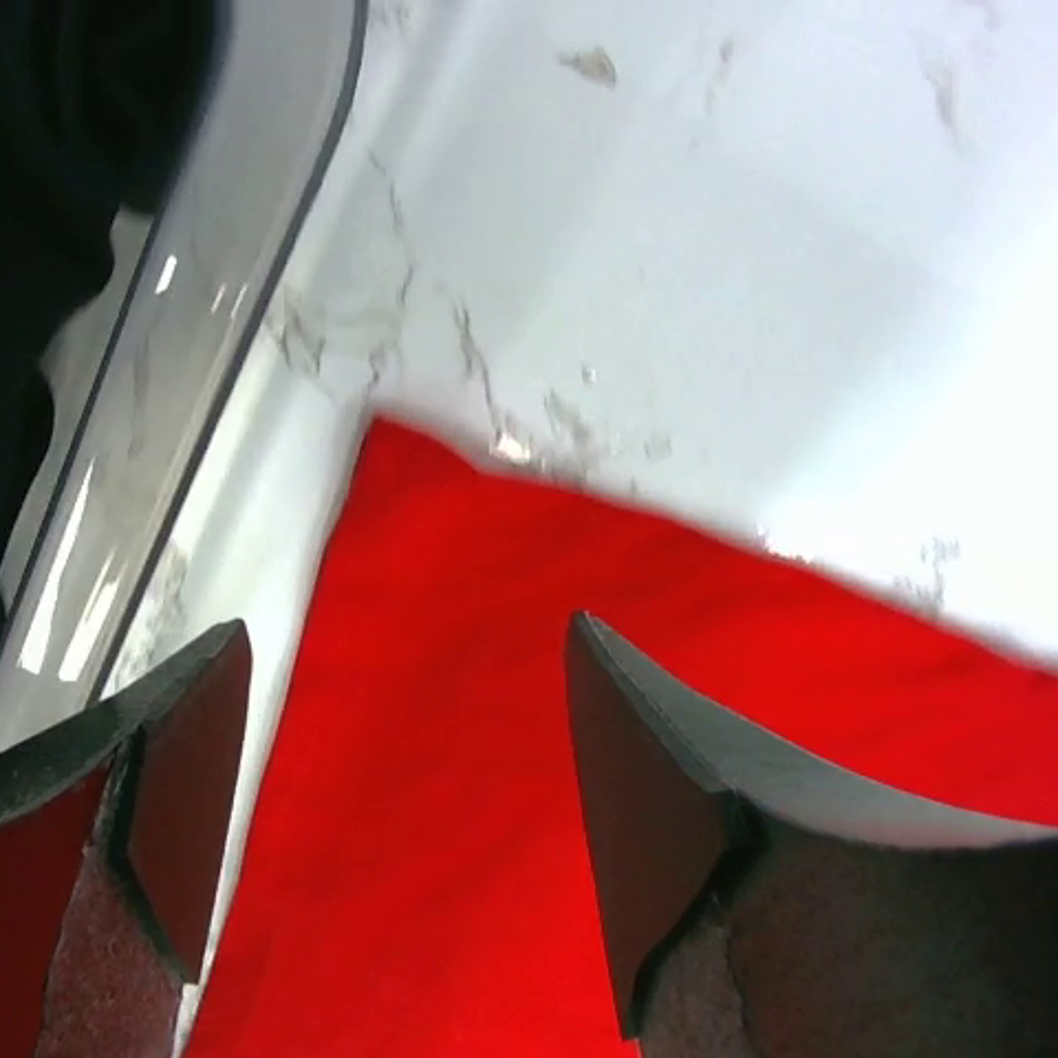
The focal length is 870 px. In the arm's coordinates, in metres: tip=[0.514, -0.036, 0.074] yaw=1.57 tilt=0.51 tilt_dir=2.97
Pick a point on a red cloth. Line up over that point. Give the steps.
Red cloth: pixel (413, 920)
Where the gripper would land: (382, 516)
Gap right in the picture ≈ 0.007 m
Gap up in the picture ≈ -0.132 m
Picture right, in the arm's axes = (cos(yaw), sin(yaw)) = (cos(1.57), sin(1.57)) = (0.001, 1.000)
Picture up, in the arm's axes = (-sin(yaw), cos(yaw)) = (-1.000, 0.001)
Move = gap right × picture right + gap up × picture up = 0.007 × (0.001, 1.000) + (-0.132) × (-1.000, 0.001) = (0.132, 0.007) m
Goal = tip + move = (0.514, -0.036) + (0.132, 0.007) = (0.646, -0.029) m
Distance to move = √(0.132² + 0.007²) = 0.132 m
Lined up to begin with (within 0.02 m)? 0.132 ≥ 0.02, so no
